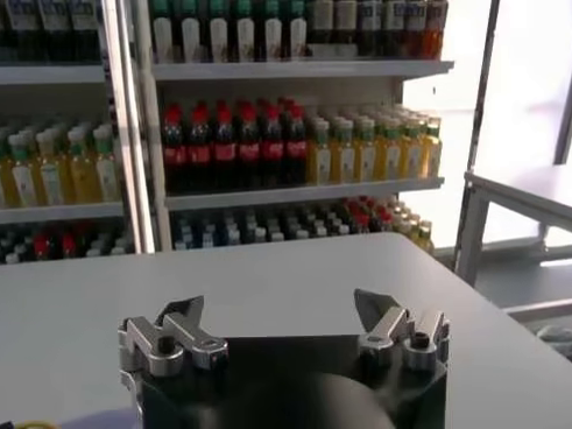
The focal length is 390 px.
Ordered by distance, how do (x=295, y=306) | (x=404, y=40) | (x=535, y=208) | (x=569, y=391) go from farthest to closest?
(x=404, y=40) > (x=535, y=208) > (x=295, y=306) > (x=569, y=391)

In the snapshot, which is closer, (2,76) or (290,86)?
(2,76)

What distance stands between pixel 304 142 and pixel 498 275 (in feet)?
5.326

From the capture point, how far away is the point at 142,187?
96.5 centimetres

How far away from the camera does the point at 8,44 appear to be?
3.115ft

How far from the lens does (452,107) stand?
1801 mm

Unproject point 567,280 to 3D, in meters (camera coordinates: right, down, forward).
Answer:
(1.530, 0.357, 2.134)

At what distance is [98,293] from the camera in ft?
1.573

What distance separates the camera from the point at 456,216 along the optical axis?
2010mm

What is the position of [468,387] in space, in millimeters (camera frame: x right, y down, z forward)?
(158, 149, 336)

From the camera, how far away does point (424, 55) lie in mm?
1182

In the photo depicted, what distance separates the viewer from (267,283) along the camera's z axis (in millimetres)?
504

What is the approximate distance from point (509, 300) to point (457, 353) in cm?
186.0

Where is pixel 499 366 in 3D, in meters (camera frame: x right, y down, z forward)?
(0.197, 0.140, 0.360)

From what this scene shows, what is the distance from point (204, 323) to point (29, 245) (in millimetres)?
1000

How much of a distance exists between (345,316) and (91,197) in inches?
34.94

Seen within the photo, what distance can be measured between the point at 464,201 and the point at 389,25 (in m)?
0.564

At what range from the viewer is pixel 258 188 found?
115.2cm

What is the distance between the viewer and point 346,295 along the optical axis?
477 millimetres

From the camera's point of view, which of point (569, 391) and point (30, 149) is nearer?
point (569, 391)

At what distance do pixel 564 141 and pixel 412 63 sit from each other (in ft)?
4.909

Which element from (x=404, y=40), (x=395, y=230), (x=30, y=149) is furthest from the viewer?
(x=395, y=230)
